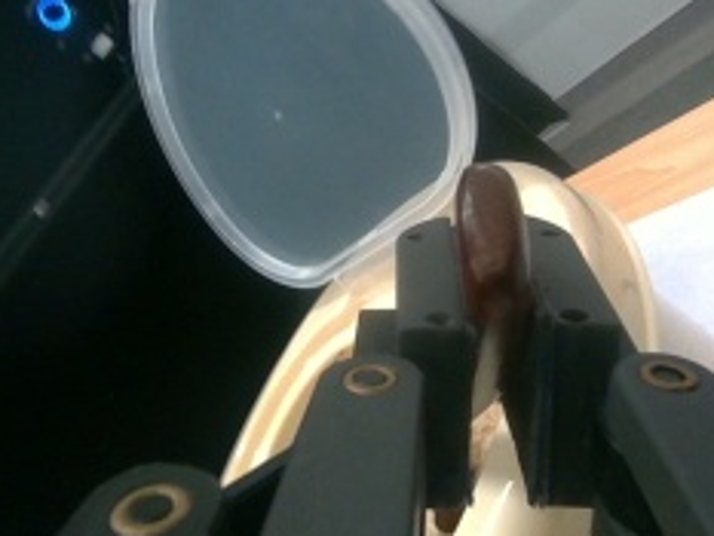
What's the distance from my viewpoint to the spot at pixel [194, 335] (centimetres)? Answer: 125.8 cm.
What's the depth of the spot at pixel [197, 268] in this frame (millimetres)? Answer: Roughly 1298 mm from the viewpoint.
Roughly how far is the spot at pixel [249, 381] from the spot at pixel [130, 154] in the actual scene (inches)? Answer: approx 19.2 in
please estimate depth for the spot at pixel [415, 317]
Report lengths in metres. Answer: The depth is 0.081 m.
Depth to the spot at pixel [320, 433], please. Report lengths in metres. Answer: 0.064 m from the camera.
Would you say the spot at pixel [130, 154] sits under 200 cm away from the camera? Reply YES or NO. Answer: YES.
